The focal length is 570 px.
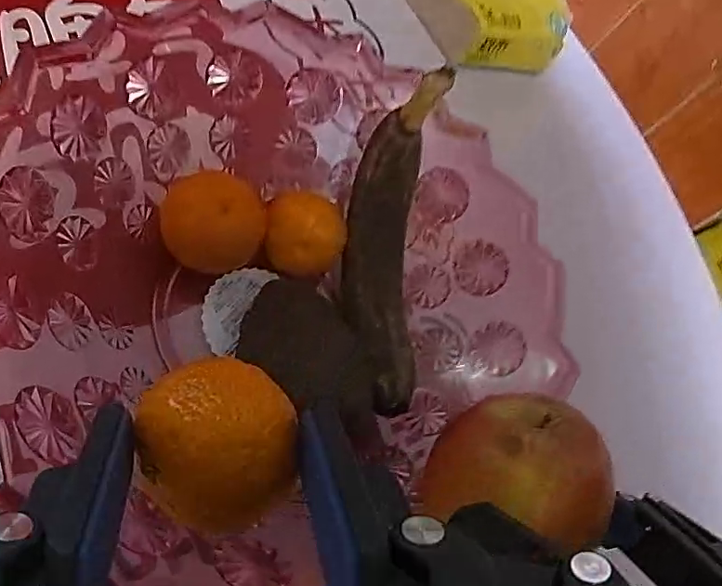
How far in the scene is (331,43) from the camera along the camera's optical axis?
274 millimetres

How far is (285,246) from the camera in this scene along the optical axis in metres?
0.254

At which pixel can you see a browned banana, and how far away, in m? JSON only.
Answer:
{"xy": [383, 243], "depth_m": 0.264}

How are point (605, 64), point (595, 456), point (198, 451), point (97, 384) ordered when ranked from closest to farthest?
point (198, 451) < point (595, 456) < point (97, 384) < point (605, 64)

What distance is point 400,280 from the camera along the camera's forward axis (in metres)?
0.269

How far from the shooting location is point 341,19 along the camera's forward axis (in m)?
0.398

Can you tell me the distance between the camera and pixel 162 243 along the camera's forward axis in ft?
0.822

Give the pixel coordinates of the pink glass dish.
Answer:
(45, 168)

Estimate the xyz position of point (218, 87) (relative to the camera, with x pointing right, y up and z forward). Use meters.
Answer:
(-0.065, 0.100, 0.258)

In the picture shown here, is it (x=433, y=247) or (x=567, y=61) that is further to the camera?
(x=567, y=61)

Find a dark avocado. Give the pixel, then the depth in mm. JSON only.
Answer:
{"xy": [299, 341], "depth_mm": 211}

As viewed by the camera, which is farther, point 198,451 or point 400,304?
point 400,304

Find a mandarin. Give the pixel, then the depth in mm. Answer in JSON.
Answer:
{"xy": [217, 441], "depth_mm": 111}

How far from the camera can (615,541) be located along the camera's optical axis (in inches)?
7.40

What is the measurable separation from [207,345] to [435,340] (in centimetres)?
11.2

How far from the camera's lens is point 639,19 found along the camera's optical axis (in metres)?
1.611

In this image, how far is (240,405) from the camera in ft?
0.379

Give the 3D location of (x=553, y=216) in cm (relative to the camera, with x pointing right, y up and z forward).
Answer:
(15.4, 5.7, 43.1)

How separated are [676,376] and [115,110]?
479 millimetres

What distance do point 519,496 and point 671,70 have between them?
1913mm

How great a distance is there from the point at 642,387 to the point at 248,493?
395 millimetres
